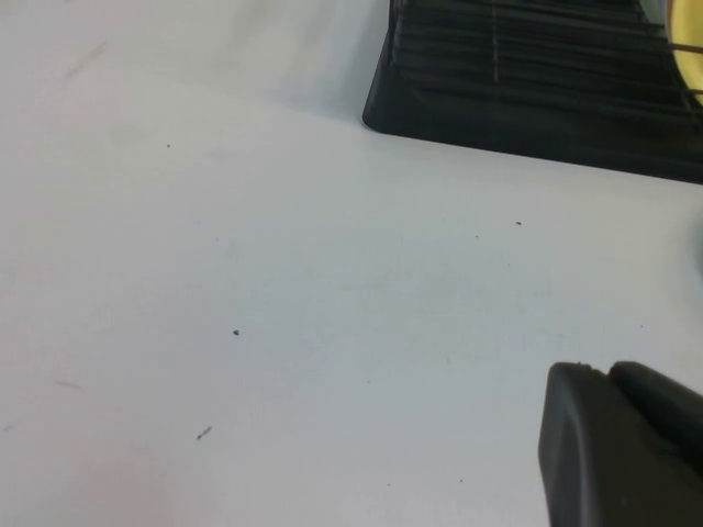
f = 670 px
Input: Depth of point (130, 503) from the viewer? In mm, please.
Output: ~245 millimeters
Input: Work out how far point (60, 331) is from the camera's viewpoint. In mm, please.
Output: ~306 millimeters
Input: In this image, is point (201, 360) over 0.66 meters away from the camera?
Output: no
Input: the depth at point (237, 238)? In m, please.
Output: ~0.349 meters
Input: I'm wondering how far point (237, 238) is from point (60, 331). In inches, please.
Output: ~3.7 inches
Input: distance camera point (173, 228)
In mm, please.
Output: ~354 millimeters
